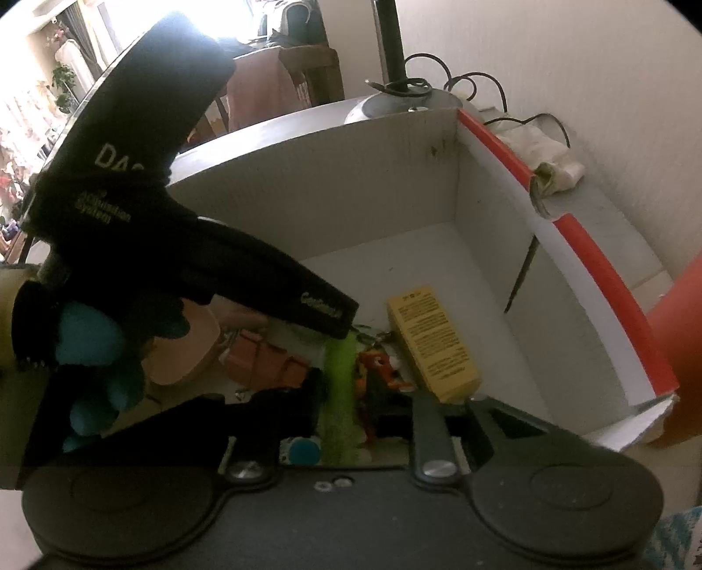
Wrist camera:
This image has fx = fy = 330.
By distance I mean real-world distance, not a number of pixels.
The Euclidean distance from the point at x=444, y=87 to the point at x=216, y=279 measures 17 inches.
The Euclidean distance from the point at x=447, y=126 to the point at x=393, y=215 measures 3 inches.
The Euclidean distance from the point at x=455, y=377 to the point at x=462, y=29 measures 24 inches.
Of the point at x=462, y=29 and the point at x=216, y=279, the one farther from the camera is the point at x=462, y=29.
